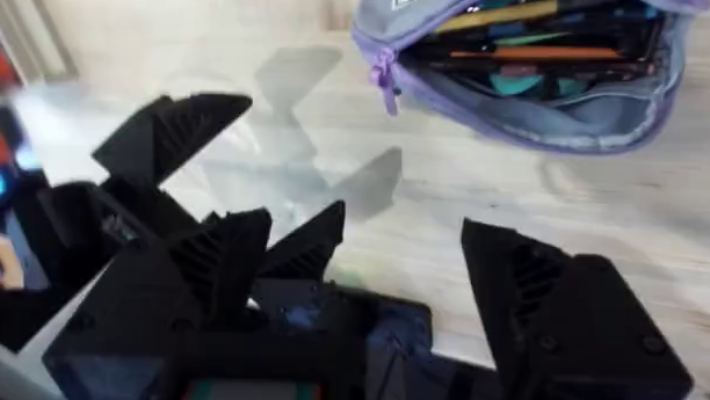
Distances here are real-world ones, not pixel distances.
I'd like to know the distance between the point at (118, 361) and the point at (457, 218). Answer: 34.5 cm
i need the depth for the point at (118, 361) Answer: 10.8 cm
Of the point at (457, 218) and the point at (144, 196), which is a longer way from the camera? Answer: the point at (457, 218)
Can you tell if the point at (353, 60) is closer to the camera than the point at (529, 49)? Answer: no
